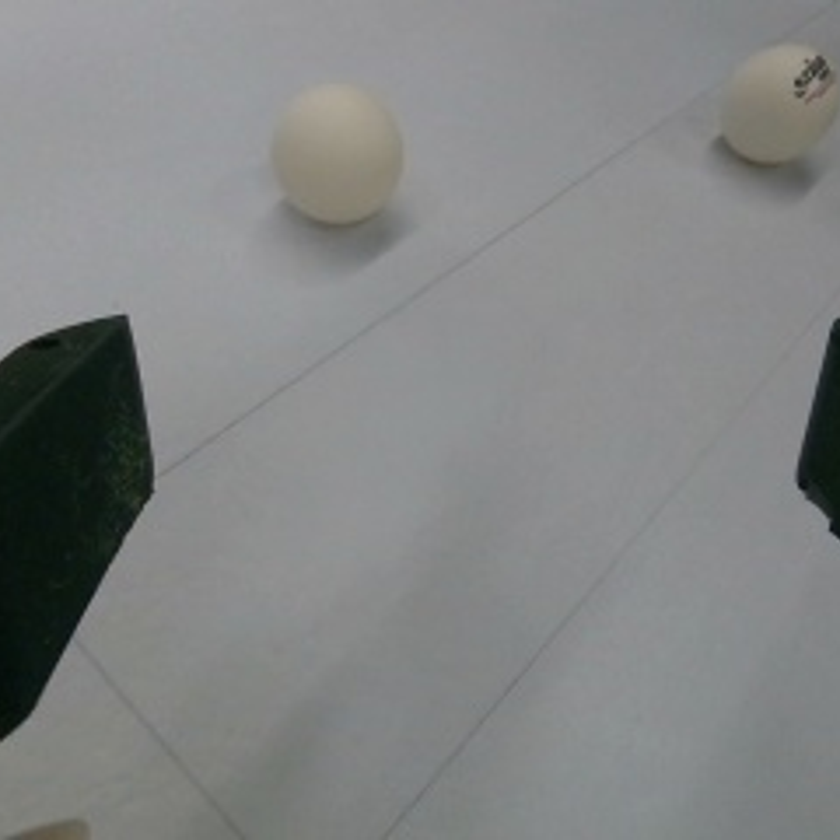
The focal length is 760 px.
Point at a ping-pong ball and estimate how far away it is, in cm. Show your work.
Location: (337, 141)
Endpoints: (336, 85), (336, 222)
Apparent size = 222 − 85 = 137 px
True size ≈ 3.9 cm
Depth = focal length × true size / apparent size = 760 × 3.9 / 137 = 21.6 cm
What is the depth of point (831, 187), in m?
0.286
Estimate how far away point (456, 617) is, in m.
0.167
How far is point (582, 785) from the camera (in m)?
0.149
